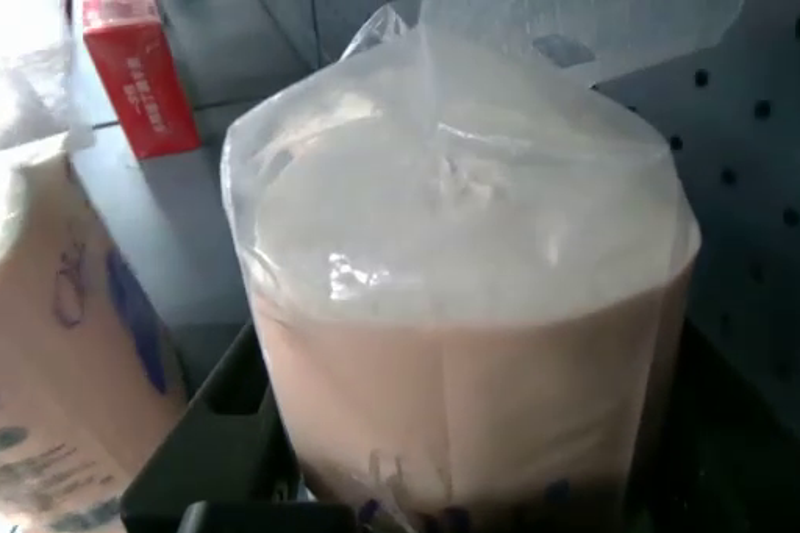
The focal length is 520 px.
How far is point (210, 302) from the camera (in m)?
0.395
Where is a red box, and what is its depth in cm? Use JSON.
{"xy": [124, 28], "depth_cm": 43.3}
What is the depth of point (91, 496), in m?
0.223
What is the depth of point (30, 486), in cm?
20.1
